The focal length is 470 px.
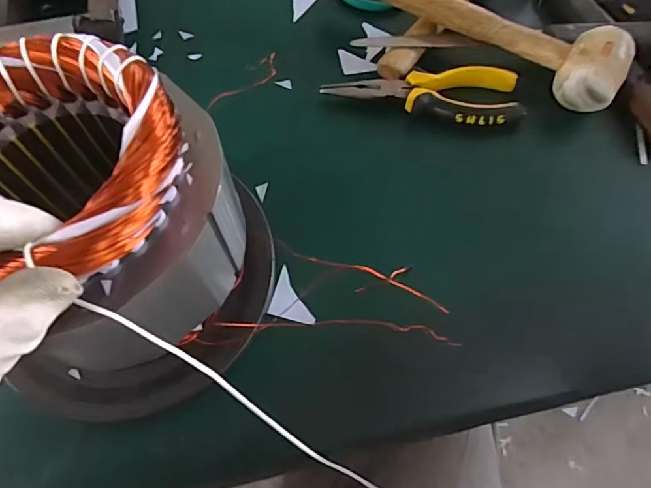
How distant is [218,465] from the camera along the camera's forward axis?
0.286 meters

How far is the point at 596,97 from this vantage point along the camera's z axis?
36.2cm

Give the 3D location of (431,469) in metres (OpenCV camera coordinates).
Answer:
(0.103, 0.221, 0.466)

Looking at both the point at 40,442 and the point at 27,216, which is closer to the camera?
the point at 27,216

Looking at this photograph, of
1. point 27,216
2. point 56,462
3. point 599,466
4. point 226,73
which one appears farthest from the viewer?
point 599,466

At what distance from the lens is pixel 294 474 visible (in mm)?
543

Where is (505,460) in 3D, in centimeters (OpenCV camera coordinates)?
(37.5, 45.6, 101.2)

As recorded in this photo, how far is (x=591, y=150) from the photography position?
1.256 feet

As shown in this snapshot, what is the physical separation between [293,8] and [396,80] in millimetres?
143

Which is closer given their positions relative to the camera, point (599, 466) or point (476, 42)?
point (476, 42)

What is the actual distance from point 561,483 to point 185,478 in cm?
98.5

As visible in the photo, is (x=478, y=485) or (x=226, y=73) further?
(x=478, y=485)

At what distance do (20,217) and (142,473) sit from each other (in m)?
0.183

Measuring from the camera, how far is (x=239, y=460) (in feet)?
0.943

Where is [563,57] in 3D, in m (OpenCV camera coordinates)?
(0.183, -0.144, 0.375)

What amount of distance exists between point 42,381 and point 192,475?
0.113m

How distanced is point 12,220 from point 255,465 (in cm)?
20.3

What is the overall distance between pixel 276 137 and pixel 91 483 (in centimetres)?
28.0

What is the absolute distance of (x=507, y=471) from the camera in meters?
1.028

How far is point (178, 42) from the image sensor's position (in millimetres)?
436

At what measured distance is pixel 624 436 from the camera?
40.73 inches

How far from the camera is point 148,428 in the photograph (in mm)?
281

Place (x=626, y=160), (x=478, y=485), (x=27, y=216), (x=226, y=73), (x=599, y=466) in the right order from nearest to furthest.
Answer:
(x=27, y=216) → (x=626, y=160) → (x=226, y=73) → (x=478, y=485) → (x=599, y=466)
